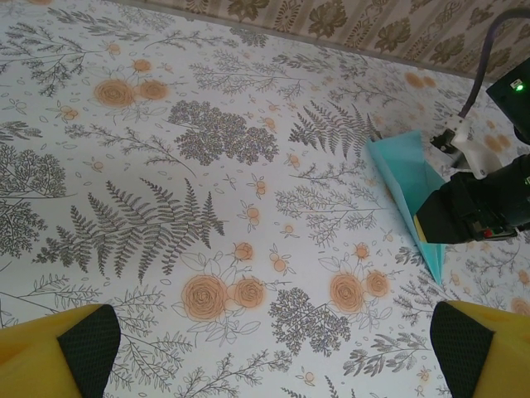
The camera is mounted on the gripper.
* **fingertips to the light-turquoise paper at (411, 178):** 0.386 m
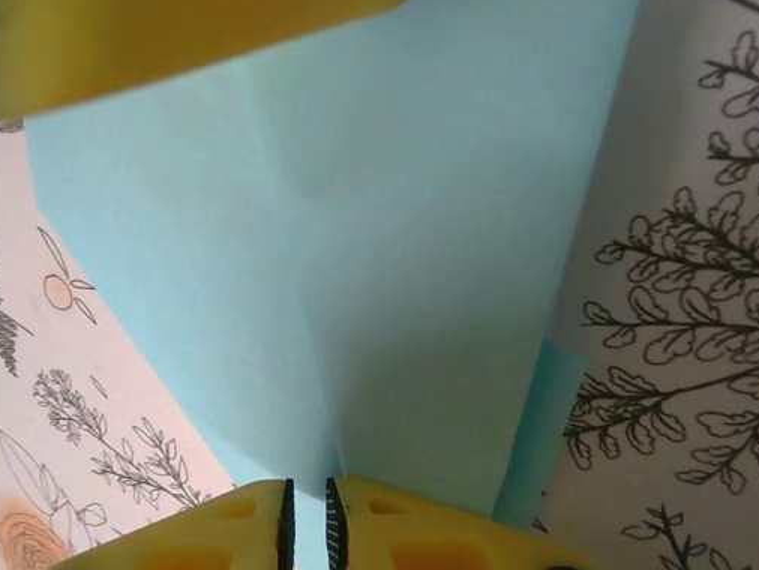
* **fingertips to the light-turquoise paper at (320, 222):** 0.045 m
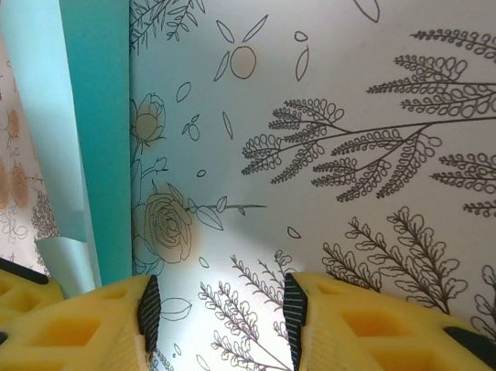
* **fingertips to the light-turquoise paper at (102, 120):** 0.086 m
